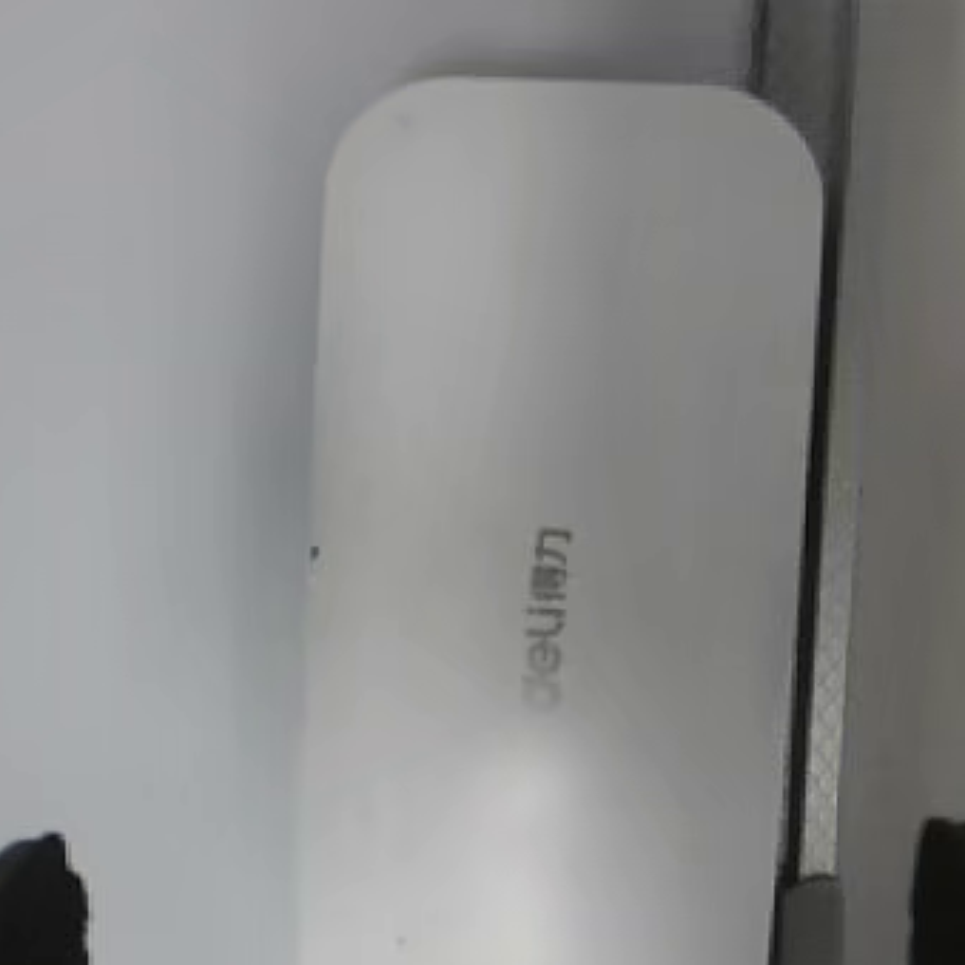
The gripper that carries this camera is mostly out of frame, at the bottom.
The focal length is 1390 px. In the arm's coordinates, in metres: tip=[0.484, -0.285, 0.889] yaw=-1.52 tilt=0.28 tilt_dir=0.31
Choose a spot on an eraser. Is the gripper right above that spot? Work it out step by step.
Eraser: at (556, 570)
Going straight down, the gripper lands at: (514, 772)
Gap right in the picture ~ 0.005 m
Gap up in the picture ~ 0.025 m
Picture right, in the arm's axes = (cos(yaw), sin(yaw)) = (cos(-1.52), sin(-1.52)) = (0.051, -0.999)
Picture up, in the arm's axes = (-sin(yaw), cos(yaw)) = (0.999, 0.051)
Move = gap right * picture right + gap up * picture up = 0.005 * (0.051, -0.999) + 0.025 * (0.999, 0.051) = (0.025, -0.004) m
New position = tip + move = (0.484, -0.285) + (0.025, -0.004) = (0.509, -0.289) m
Distance to move = sqrt(0.025**2 + (-0.004)**2) = 0.025 m
Lined up (within 0.02 m)? 0.025 >= 0.02, so no
